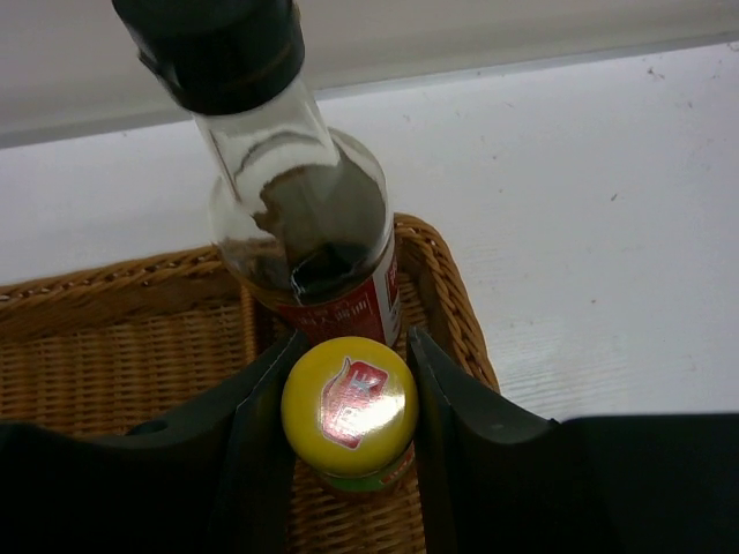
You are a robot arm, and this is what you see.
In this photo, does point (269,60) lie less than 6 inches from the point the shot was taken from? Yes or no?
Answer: yes
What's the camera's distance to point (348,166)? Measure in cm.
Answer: Somewhere near 14.3 centimeters.
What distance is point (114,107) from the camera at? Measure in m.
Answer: Depth: 0.415 meters.
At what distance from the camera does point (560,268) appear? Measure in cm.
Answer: 32.9 centimeters or so.
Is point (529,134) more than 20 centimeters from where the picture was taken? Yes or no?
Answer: yes
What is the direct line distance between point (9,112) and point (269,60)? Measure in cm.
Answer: About 46.2 centimeters.
